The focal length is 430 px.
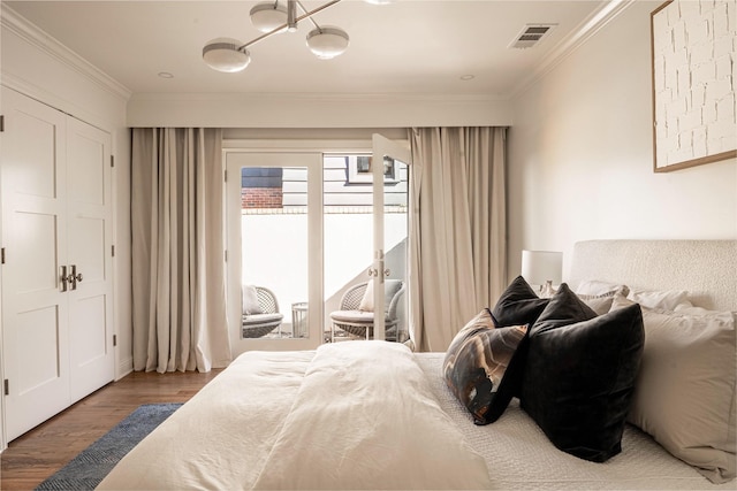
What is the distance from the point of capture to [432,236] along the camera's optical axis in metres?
4.09

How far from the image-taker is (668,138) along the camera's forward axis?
201cm

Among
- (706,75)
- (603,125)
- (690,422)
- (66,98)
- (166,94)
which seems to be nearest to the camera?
(690,422)

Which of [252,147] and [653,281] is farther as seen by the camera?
[252,147]

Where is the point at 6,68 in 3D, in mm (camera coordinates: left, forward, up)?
(2145, 2561, 1050)

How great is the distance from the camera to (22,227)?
2674 millimetres

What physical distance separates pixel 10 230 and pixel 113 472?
221 centimetres

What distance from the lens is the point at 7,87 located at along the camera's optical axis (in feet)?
8.45

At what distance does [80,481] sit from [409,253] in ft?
9.40

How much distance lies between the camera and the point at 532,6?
2.53 metres

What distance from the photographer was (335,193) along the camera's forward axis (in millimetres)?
5469

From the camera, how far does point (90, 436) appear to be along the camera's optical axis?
265 cm

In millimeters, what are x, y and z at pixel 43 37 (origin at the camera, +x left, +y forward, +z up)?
(2100, 2791, 1346)

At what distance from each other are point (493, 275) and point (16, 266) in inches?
143

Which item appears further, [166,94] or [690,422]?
[166,94]

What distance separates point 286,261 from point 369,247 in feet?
5.55

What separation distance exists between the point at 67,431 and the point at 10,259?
3.69 feet

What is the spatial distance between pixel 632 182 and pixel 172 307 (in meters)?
3.73

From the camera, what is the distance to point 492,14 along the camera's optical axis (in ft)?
8.49

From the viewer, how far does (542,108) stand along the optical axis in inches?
135

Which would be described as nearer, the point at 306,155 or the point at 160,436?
the point at 160,436

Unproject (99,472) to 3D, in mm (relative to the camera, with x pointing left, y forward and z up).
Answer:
(1375, 2211, -1160)

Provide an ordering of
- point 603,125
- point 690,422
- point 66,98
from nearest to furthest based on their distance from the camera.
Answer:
point 690,422, point 603,125, point 66,98
